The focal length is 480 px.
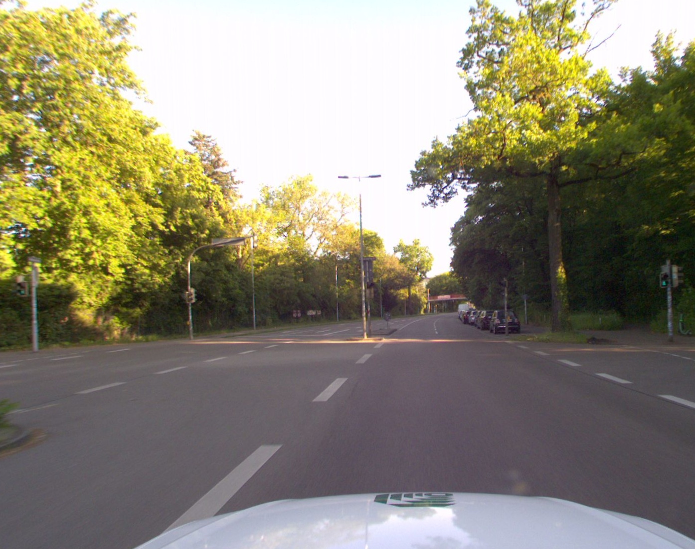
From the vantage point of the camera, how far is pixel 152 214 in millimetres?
30667

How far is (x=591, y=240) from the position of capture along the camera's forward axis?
1707 inches

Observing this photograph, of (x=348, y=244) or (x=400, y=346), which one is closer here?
(x=400, y=346)

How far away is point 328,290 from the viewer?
221 feet

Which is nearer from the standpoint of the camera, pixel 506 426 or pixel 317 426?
pixel 506 426

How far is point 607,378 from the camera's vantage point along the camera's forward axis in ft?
31.8

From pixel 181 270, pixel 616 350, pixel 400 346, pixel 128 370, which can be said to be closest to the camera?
pixel 128 370

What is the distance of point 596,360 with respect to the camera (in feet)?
41.8

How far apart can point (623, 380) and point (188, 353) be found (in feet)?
50.0

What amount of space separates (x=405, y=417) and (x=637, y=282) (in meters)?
36.8

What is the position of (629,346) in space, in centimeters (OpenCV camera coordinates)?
(1019, 256, 1610)

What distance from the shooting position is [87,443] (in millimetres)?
6172

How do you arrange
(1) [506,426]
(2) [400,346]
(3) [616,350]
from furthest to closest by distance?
(2) [400,346], (3) [616,350], (1) [506,426]

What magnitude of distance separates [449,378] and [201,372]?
21.5 feet

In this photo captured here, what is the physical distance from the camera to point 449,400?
26.1ft

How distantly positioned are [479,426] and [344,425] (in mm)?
1844

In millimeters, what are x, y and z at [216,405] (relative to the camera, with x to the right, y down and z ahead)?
(-2176, 2215, 8409)

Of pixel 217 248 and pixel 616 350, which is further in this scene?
pixel 217 248

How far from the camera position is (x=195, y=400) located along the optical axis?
896 centimetres

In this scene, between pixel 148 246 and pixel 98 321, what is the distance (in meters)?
5.01

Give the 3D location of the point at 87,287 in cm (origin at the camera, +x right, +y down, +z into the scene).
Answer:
(-1306, 77, 2663)

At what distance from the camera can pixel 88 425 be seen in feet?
23.7

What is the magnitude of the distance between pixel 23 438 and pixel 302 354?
11500mm
